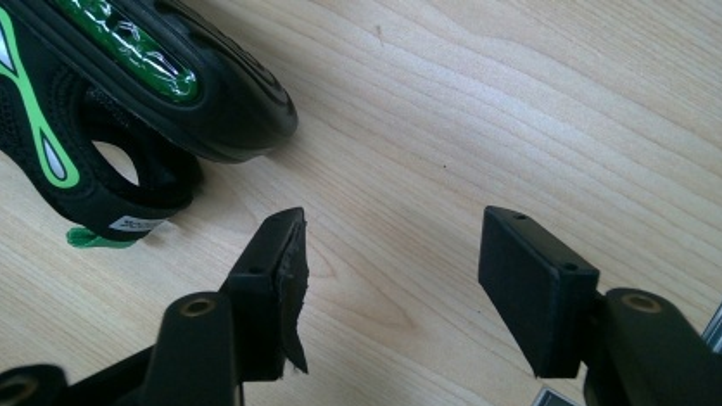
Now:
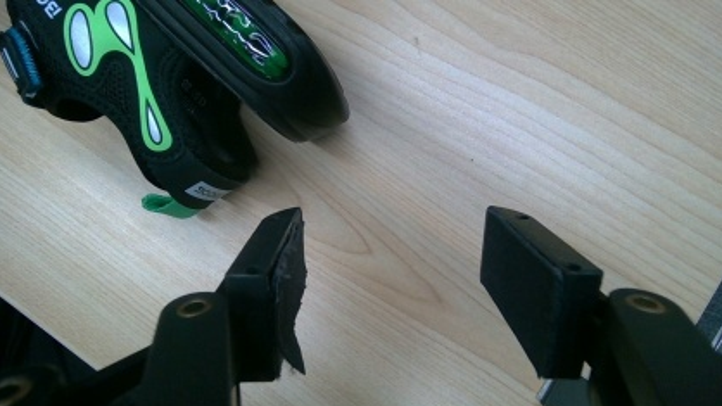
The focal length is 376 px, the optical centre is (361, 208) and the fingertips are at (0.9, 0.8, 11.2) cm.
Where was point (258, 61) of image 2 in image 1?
[161, 82]
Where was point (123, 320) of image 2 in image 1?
[74, 358]
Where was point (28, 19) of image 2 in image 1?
out of view
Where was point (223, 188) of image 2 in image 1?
[155, 217]
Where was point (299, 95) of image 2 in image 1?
[218, 119]
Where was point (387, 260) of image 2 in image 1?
[354, 282]
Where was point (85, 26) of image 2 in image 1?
out of view
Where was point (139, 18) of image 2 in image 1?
[17, 33]
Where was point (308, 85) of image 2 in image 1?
[226, 107]
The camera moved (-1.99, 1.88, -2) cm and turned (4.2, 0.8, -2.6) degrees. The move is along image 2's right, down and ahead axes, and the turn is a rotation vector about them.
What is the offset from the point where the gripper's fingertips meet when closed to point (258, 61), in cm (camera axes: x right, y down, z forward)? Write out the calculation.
In image 1: (161, 82)
Lens distortion: small
With the camera's turn undone = (161, 82) rotated by (-4.2, -0.8, 2.6) degrees = (164, 102)
Disparity in x = 164 - 258 = -94 px
Pixels from centre = 164 - 361 = -197 px
Depth = (focal length * move right - pixels from centre * move ahead) / disparity = (376 * (-1.99) - (-197) * (-2)) / (-94) = (-748.24 - 394) / (-94) = -1142.24 / (-94) = 12.2 cm
Right of the camera = (x - centre x) * depth / focal length = (258 - 361) * 12.2 / 376 = -3.3 cm
Down from the camera = (y - centre y) * depth / focal length = (61 - 208) * 12.2 / 376 = -4.8 cm
From the fingertips = (right, down, depth) - fingertips = (-3.3, -4.8, 12.2) - (0.9, 0.8, 11.2) = (-4.2, -5.6, 1.0) cm
If I closed now, would that point be between the fingertips? no
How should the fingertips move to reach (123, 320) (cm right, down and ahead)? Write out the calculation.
In image 1: (74, 358)
Lens distortion: small
With the camera's turn undone = (74, 358) rotated by (-4.2, -0.8, 2.6) degrees = (49, 379)
Disparity in x = 49 - 123 = -74 px
Pixels from centre = 49 - 361 = -312 px
Depth = (focal length * move right - pixels from centre * move ahead) / disparity = (376 * (-1.99) - (-312) * (-2)) / (-74) = (-748.24 - 624) / (-74) = -1372.24 / (-74) = 18.5 cm
Right of the camera = (x - centre x) * depth / focal length = (123 - 361) * 18.5 / 376 = -11.7 cm
Down from the camera = (y - centre y) * depth / focal length = (320 - 208) * 18.5 / 376 = 5.5 cm
From the fingertips = (right, down, depth) - fingertips = (-11.7, 5.5, 18.5) - (0.9, 0.8, 11.2) = (-12.6, 4.7, 7.3) cm
If I closed now, would that point be between the fingertips? no
